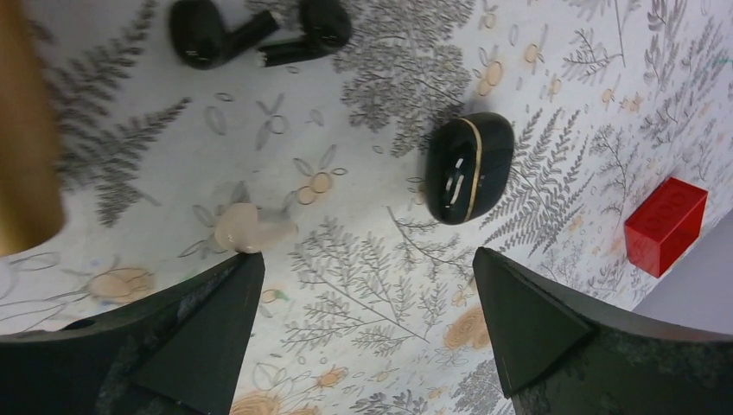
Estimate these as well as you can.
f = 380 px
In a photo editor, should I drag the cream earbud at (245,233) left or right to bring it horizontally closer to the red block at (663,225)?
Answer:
right
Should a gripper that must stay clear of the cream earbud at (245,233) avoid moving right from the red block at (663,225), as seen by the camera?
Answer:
no
